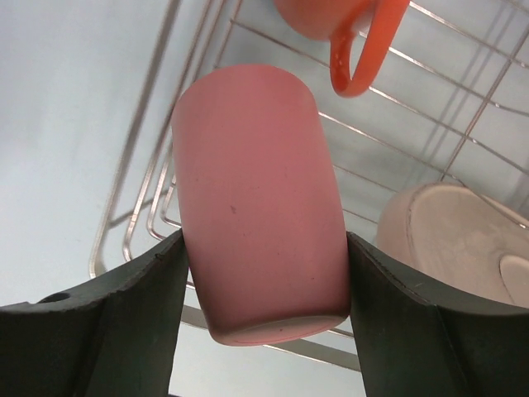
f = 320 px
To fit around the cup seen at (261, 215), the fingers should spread 64 millimetres.
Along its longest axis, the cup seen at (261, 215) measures 114 millimetres.
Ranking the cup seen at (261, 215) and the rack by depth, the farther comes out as the rack.
